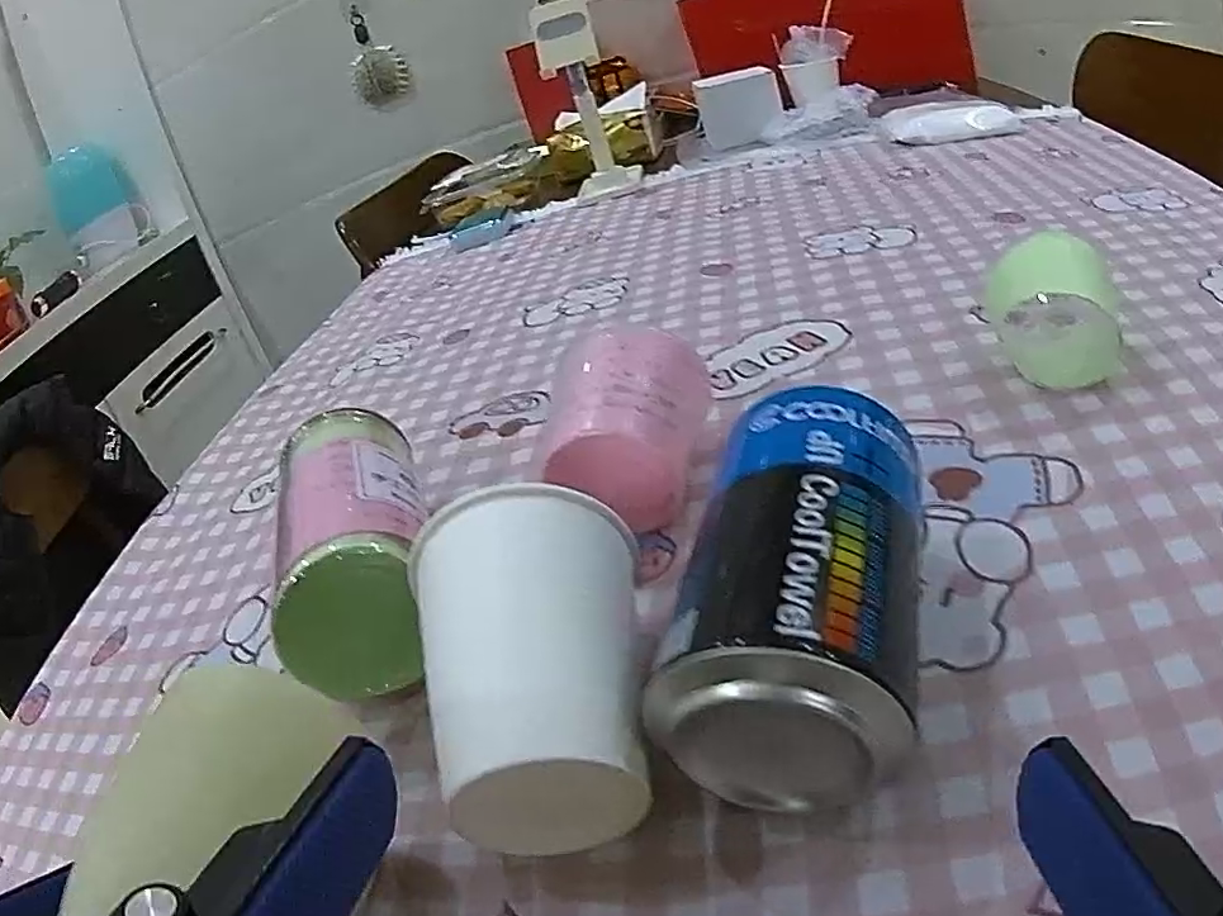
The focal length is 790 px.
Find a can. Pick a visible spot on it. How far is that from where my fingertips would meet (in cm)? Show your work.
Where the fingertips would meet: pixel (711, 742), depth ≈ 12.9 cm
Can: pixel (797, 615), depth ≈ 16.8 cm
Ahead = object depth − fingertip depth = 16.8 − 12.9 = 3.9 cm
Right of the fingertips ≈ 1.9 cm
Down from the fingertips ≈ -1.7 cm
Straight-line distance = √(ahead² + right² + down²) = √(3.9² + 1.9² + (-1.7)²) = 4.7 cm
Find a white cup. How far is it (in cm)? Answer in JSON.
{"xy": [531, 665], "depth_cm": 18.9}
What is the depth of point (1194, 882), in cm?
7.2
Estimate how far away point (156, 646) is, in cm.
34.2
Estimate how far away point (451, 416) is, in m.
0.45
